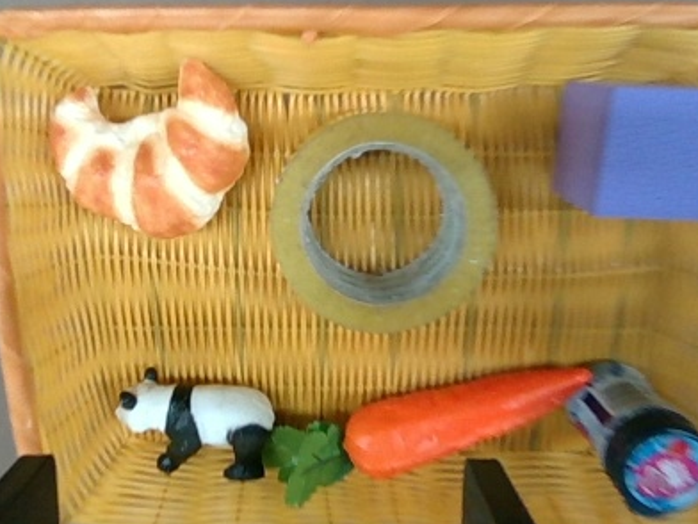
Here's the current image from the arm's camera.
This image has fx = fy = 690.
width of the tape?
(a) 11.1 centimetres (b) 6.7 centimetres
Answer:
(a)
Say the depth of the tape.
(a) 121.3 centimetres (b) 65.5 centimetres (c) 35.4 centimetres (d) 224.6 centimetres
Answer:
(c)
Estimate how far the tape @ x=397, y=300 lies from the block @ x=647, y=150 in the physical scene.
(a) 13.7 centimetres (b) 8.6 centimetres
Answer:
(a)
